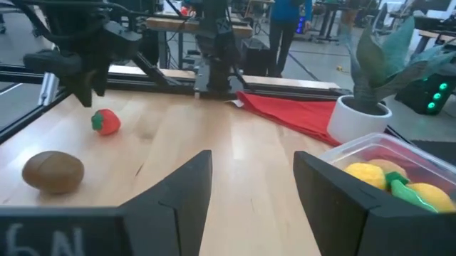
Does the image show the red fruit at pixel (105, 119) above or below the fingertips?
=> The red fruit at pixel (105, 119) appears above the fingertips in the image.
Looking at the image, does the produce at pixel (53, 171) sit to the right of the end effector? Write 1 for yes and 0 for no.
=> 0
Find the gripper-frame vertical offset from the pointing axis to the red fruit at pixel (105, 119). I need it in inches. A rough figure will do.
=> It's 3 inches down in the gripper's frame.
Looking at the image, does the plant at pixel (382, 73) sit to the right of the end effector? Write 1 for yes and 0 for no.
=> 1
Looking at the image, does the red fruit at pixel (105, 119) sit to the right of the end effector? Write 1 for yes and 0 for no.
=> 0
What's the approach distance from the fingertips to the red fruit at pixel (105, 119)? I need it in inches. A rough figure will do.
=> 11 inches along the approach axis.
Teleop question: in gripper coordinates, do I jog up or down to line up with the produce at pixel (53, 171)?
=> Go down.
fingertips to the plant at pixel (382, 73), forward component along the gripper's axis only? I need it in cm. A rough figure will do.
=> Close to 30 centimetres.
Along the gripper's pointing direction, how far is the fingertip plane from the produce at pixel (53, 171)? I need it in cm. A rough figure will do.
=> Roughly 14 centimetres ahead of the tips.
